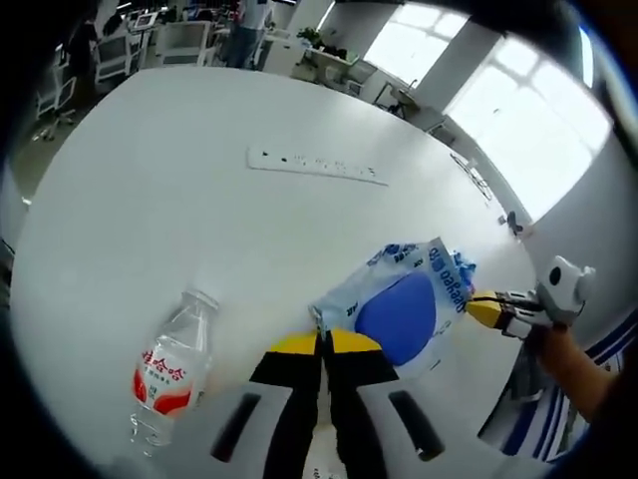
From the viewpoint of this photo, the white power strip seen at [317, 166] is 355 mm away.
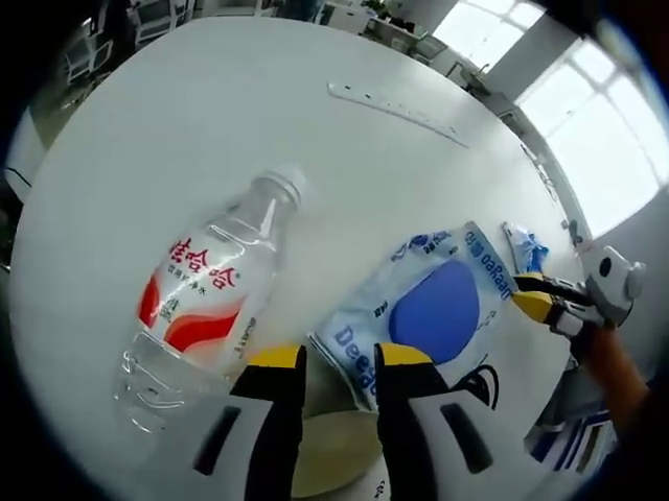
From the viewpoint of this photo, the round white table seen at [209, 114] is 164 mm away.
